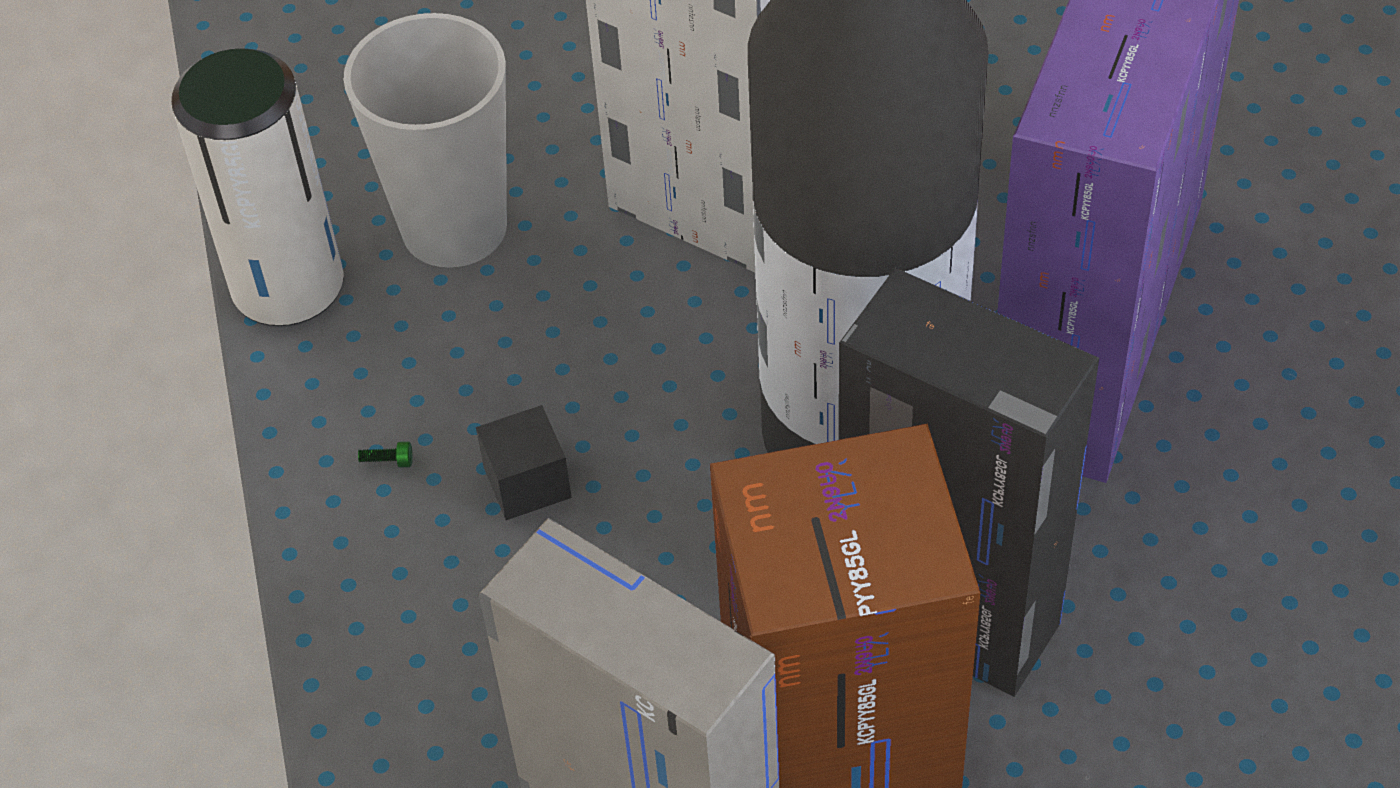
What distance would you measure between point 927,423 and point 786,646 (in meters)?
0.12

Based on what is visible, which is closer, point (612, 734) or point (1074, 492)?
point (612, 734)

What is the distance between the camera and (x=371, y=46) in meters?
1.07

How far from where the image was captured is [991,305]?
109.9 centimetres

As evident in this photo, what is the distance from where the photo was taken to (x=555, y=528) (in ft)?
2.66

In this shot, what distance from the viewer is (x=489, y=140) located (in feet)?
3.50

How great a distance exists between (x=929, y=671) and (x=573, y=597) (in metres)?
0.13

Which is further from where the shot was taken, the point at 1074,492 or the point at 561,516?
the point at 561,516

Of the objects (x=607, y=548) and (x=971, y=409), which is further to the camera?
(x=607, y=548)

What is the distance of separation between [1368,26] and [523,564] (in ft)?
1.98

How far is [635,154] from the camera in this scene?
1.10 m

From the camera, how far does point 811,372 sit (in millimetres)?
969

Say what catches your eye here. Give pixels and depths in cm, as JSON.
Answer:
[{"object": "box", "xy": [1112, 186], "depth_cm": 89.2}]

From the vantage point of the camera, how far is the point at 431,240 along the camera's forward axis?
1.11 meters

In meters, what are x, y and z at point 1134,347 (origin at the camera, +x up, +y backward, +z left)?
(0.019, -0.988, -0.179)

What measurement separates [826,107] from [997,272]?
0.925 ft

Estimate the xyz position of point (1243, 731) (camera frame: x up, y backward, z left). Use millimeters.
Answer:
(-135, -962, -218)

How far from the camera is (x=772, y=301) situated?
0.96 metres
